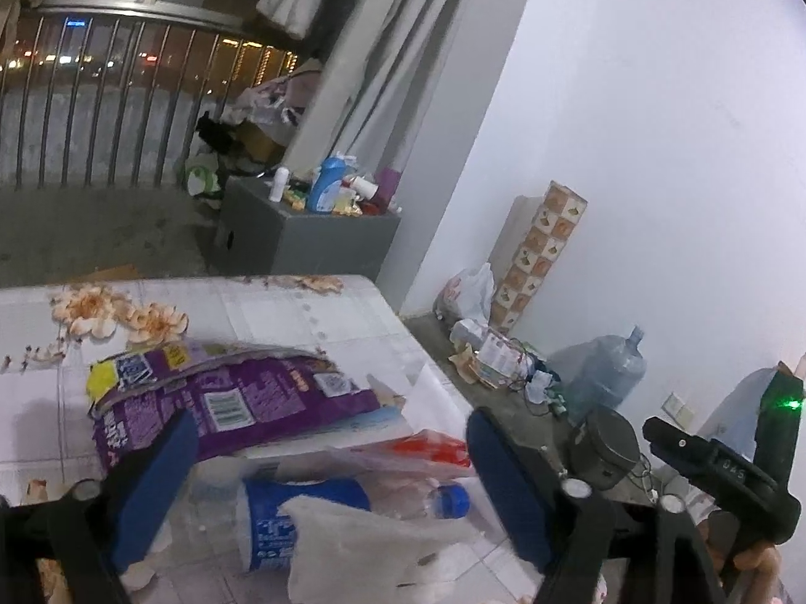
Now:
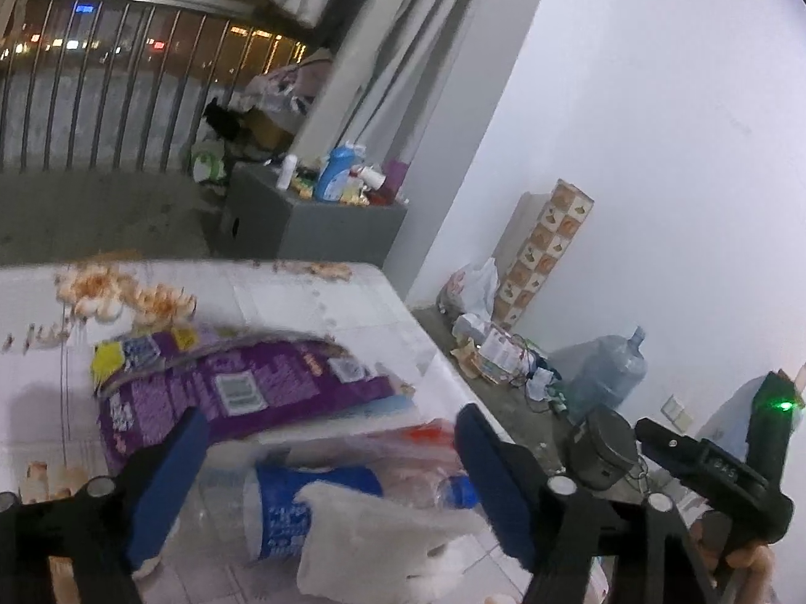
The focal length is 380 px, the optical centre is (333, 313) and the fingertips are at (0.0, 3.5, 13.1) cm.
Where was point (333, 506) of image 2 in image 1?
[317, 519]
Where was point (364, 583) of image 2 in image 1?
[353, 592]
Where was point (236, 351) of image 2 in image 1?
[225, 368]
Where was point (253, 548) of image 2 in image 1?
[245, 560]
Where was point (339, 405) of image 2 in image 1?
[325, 420]
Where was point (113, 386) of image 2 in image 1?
[107, 405]
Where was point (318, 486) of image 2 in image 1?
[301, 500]
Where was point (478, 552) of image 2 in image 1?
[470, 560]
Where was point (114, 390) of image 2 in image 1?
[108, 409]
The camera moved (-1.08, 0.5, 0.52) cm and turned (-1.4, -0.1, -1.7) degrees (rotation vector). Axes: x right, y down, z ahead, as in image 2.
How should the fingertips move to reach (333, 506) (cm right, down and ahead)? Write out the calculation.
Same point in image 1: (317, 519)
Lens distortion: too large to triangulate
Estimated depth ≈ 16.1 cm
Right of the camera ≈ 0.0 cm
Down from the camera ≈ 9.0 cm
Offset = (right, down, depth) - fingertips = (0.0, 9.0, 16.1) - (0.0, 3.5, 13.1) = (0.0, 5.5, 3.0) cm
If I closed now, would that point be between the fingertips? no
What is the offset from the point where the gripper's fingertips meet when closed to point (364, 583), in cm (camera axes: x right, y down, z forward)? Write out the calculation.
Same point in image 1: (353, 592)
Lens distortion: too large to triangulate
Estimated depth ≈ 18.4 cm
Right of the camera ≈ 1.8 cm
Down from the camera ≈ 16.1 cm
Offset = (right, down, depth) - fingertips = (1.8, 16.1, 18.4) - (0.0, 3.5, 13.1) = (1.8, 12.6, 5.3) cm
If I closed now, would that point be between the fingertips? no
